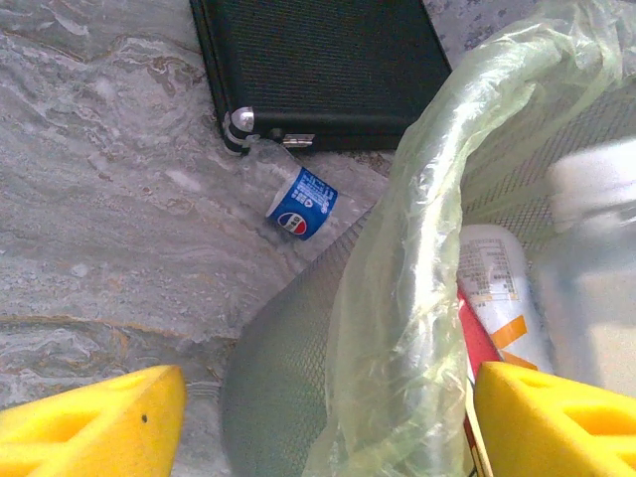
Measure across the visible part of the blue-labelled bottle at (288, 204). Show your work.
True span ≈ 5.6 cm
Edge pixels: (274, 223), (312, 173)
Apparent span = √((312 − 274)² + (223 − 173)²) = 63 px
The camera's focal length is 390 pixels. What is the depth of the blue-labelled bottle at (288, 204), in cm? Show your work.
Distance from the camera = focal length × true span / apparent span = 390 × 5.6 / 63 = 34.7 cm
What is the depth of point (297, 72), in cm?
37.3
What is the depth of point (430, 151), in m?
0.09
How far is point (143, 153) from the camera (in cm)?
34.7
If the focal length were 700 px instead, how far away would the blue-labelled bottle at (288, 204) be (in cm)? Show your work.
Distance from the camera = focal length × true span / apparent span = 700 × 5.6 / 63 = 62.2 cm
